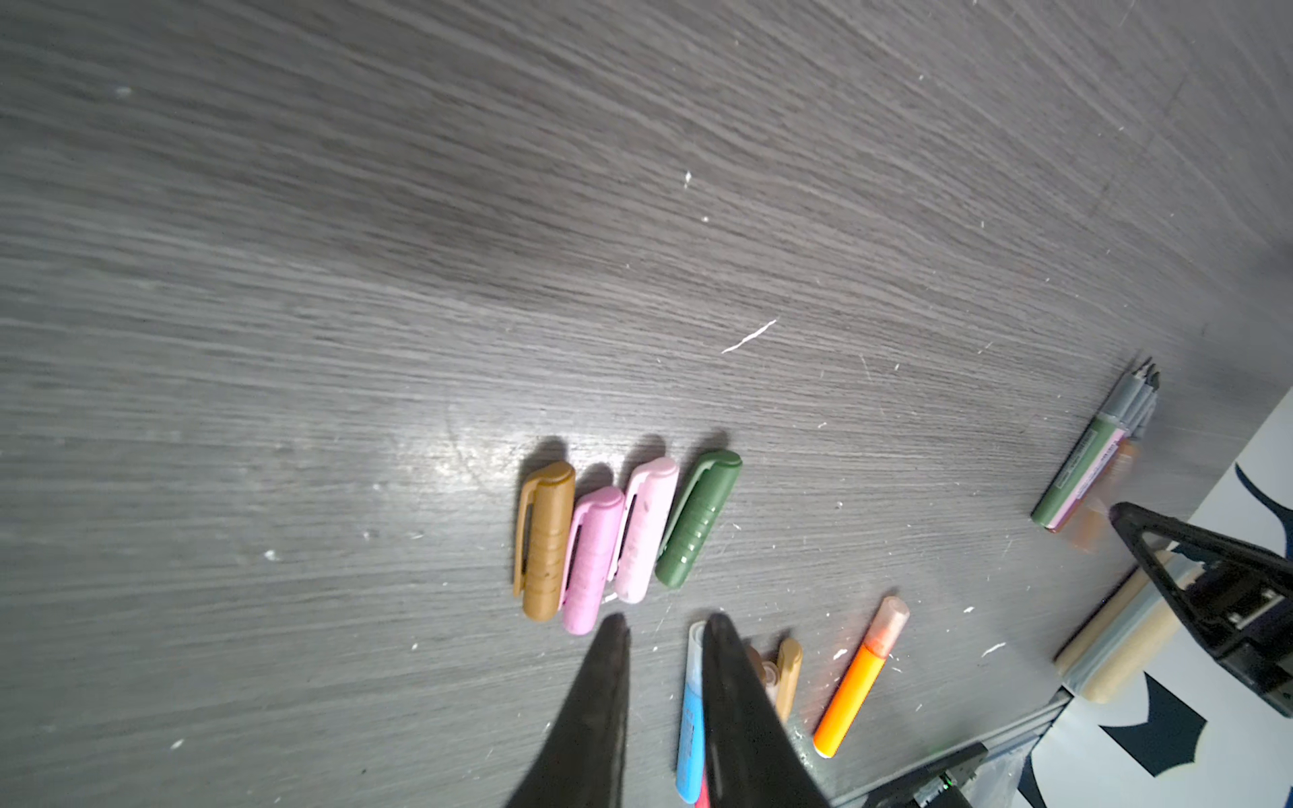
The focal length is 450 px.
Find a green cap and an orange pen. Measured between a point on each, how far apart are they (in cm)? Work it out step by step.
Green cap: at (716, 473), depth ≈ 17.2 cm
Orange pen: at (891, 618), depth ≈ 28.6 cm
Gap in the image plane ≈ 16.4 cm
Depth gap = 28.6 - 17.2 = 11.4 cm
Straight-line distance = √(gap in the image plane² + depth gap²) = √(16.4² + 11.4²) = 20.0 cm
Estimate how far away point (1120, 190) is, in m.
0.217
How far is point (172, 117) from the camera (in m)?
0.089
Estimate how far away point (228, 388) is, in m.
0.110
